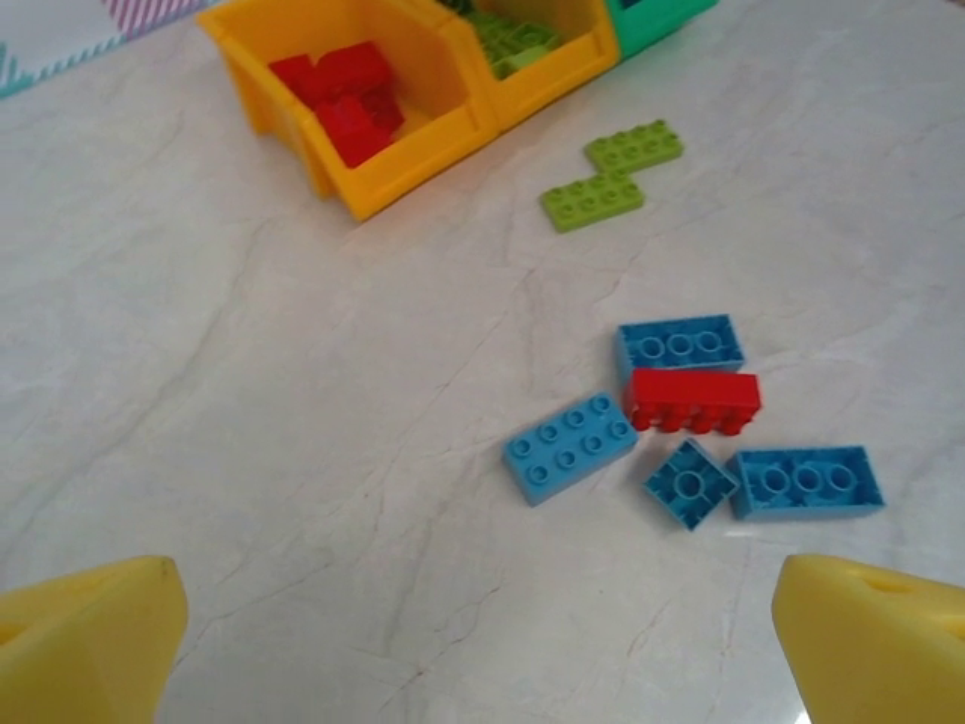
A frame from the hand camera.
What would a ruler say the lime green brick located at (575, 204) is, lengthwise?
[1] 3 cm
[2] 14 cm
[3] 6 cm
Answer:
3
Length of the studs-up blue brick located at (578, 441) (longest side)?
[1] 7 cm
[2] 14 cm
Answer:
1
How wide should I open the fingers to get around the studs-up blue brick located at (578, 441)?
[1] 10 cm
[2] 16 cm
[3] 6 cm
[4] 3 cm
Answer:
4
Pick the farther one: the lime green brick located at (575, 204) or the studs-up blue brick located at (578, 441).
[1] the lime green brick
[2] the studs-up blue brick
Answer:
1
